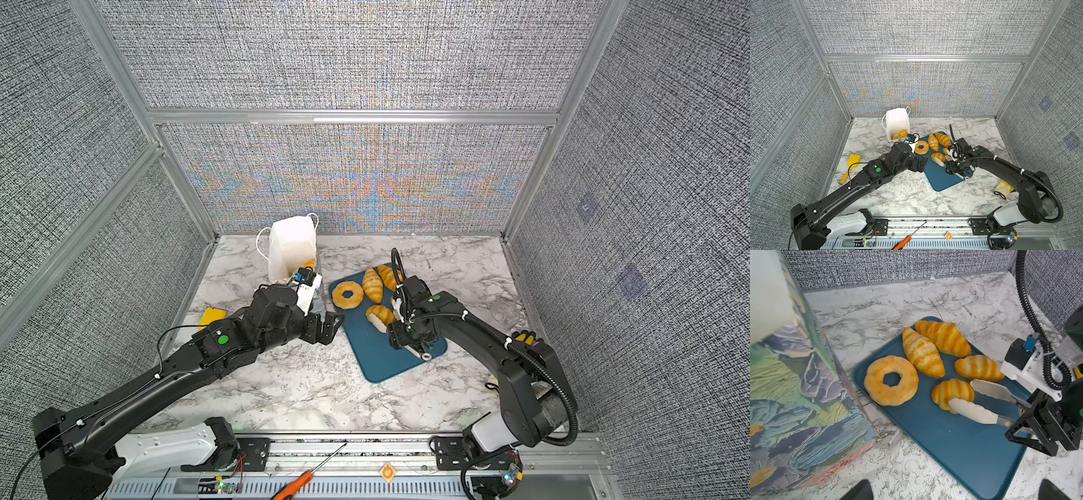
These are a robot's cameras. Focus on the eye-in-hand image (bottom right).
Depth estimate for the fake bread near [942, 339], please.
In this image, the depth of the fake bread near [942, 339] is roughly 0.41 metres.
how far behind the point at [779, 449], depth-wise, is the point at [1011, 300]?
The point at [1011, 300] is more remote from the camera than the point at [779, 449] by 0.41 metres.
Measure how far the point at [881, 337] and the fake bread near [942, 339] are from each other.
Straight-line distance, the point at [881, 337] to the fake bread near [942, 339]: 0.15 metres.
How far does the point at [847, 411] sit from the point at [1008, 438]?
The estimated distance from the point at [847, 411] to the point at [1008, 438] is 0.24 metres.
